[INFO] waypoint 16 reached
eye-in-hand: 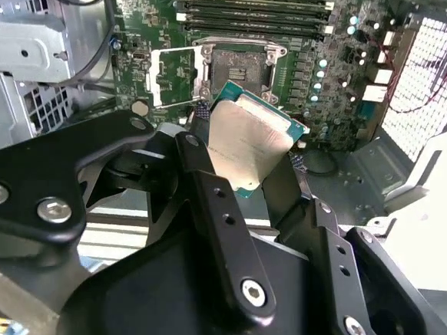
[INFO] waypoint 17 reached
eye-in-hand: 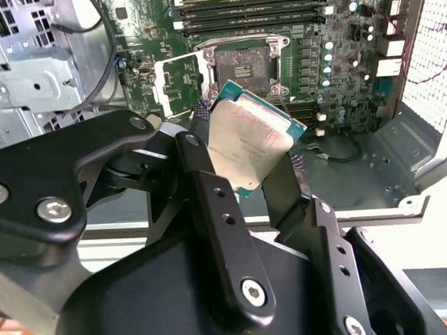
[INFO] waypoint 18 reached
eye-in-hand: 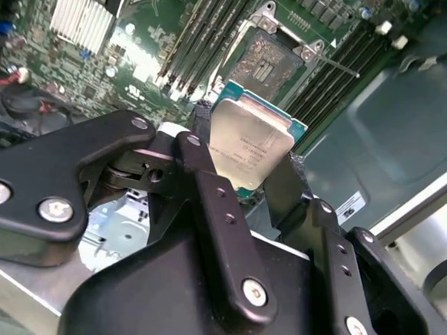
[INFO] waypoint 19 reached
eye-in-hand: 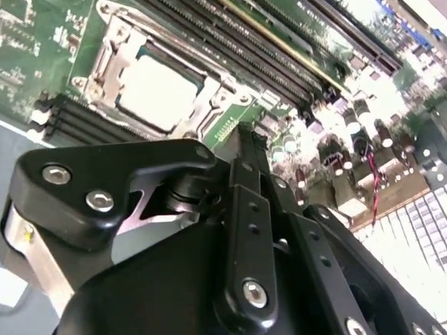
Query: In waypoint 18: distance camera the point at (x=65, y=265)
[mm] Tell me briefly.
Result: Close to 63 millimetres.
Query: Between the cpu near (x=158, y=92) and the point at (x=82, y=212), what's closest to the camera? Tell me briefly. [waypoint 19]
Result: The point at (x=82, y=212), by the look of it.
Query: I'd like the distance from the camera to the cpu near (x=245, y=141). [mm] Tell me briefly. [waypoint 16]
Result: Roughly 147 millimetres from the viewpoint.
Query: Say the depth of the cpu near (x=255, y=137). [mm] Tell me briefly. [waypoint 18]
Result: Estimated at 146 millimetres.
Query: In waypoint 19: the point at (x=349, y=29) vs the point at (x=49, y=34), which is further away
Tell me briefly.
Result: The point at (x=49, y=34) is the more distant one.
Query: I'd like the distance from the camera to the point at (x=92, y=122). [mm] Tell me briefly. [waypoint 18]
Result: The depth is 91 millimetres.
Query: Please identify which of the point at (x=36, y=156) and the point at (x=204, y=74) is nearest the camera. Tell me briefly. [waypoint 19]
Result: It's the point at (x=36, y=156).
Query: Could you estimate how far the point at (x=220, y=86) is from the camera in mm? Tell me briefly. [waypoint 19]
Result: Around 185 millimetres.
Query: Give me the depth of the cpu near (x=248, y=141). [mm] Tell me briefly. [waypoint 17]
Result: About 144 millimetres from the camera.
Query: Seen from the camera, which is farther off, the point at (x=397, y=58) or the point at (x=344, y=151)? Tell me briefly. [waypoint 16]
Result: It would be the point at (x=344, y=151).
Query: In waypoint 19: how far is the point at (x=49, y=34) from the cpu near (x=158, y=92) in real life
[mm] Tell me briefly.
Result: Approximately 72 millimetres.
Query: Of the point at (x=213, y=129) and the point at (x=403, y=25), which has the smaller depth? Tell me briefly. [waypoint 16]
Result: Looks like the point at (x=213, y=129).
